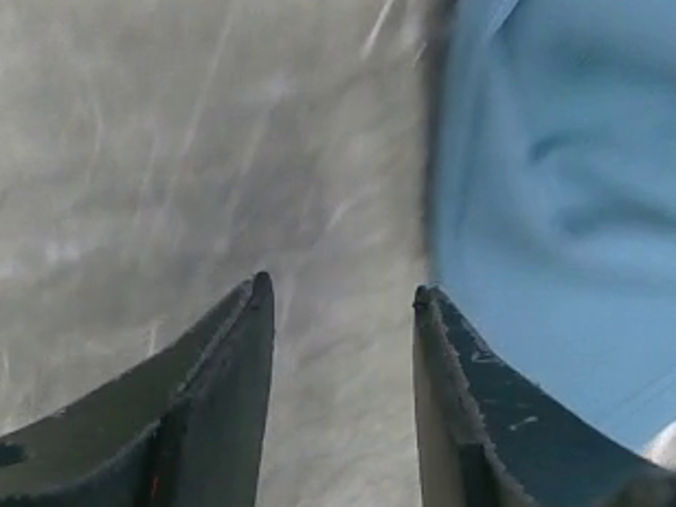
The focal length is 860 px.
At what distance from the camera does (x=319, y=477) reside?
0.762 feet

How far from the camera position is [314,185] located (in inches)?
8.16

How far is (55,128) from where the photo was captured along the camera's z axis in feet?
0.585

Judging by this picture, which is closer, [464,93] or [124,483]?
[124,483]

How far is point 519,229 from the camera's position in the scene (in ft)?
0.696

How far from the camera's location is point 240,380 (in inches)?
4.87

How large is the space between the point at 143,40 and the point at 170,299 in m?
0.059

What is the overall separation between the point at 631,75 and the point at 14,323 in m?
0.152

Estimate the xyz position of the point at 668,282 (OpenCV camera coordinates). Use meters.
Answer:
(0.098, 0.008, 0.251)

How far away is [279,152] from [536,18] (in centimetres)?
6.7

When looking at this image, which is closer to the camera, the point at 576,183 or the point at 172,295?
the point at 172,295

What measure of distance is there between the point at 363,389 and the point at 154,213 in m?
0.075

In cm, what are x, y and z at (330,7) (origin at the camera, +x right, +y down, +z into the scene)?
(-0.2, -5.7, 19.6)

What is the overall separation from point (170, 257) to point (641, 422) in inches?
6.76

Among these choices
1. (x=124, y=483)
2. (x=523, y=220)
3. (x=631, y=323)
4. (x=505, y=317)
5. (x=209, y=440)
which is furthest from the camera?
(x=631, y=323)

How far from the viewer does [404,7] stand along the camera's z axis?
0.671 ft

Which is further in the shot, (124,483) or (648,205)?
(648,205)

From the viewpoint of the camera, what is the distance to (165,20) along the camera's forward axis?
18.2 centimetres

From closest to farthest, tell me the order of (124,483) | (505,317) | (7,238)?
(124,483) → (7,238) → (505,317)

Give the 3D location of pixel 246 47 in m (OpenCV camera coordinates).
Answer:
(-0.020, -0.046, 0.191)

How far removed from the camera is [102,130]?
18.3 centimetres

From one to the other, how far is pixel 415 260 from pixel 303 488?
6.7 centimetres

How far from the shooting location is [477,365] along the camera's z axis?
0.105 m
